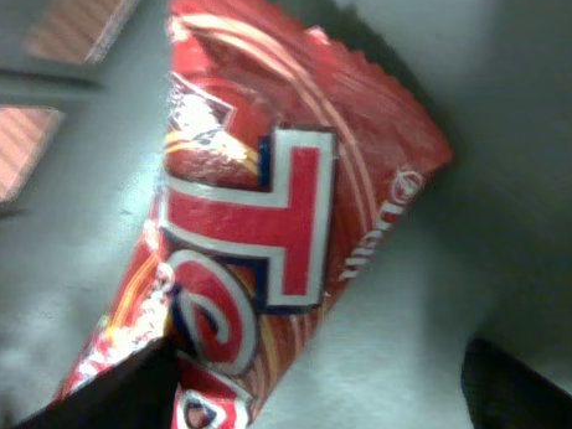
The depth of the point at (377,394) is 4.0 inches.
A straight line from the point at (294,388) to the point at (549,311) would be 2.6 inches long.
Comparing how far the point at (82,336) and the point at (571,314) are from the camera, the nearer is the point at (571,314).
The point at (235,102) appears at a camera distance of 2.6 inches.
